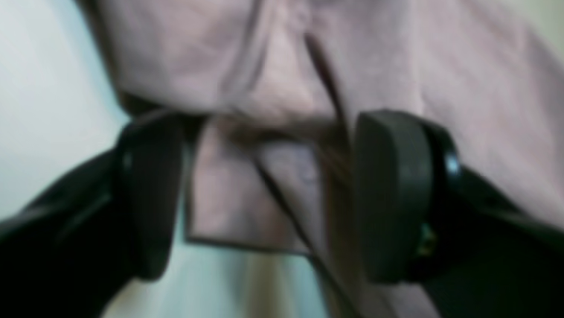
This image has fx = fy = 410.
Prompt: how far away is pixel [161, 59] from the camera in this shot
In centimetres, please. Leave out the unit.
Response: 12.0

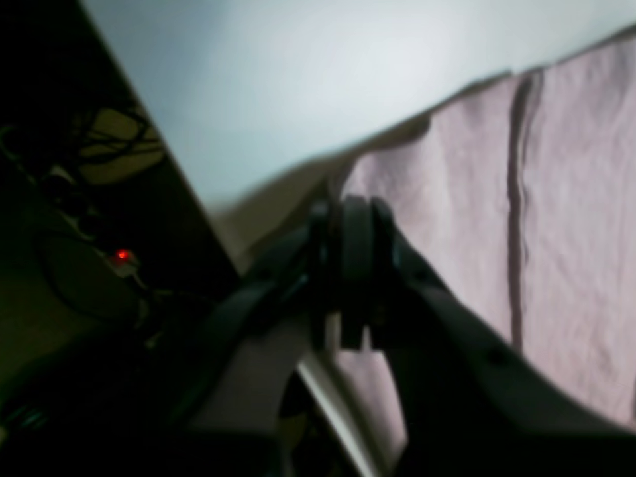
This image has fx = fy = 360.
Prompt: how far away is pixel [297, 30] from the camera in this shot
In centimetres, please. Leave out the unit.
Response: 11.6

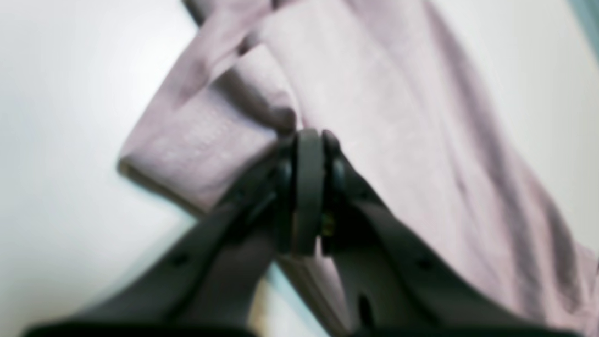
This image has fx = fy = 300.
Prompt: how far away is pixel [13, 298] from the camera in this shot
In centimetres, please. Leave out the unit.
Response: 11.2

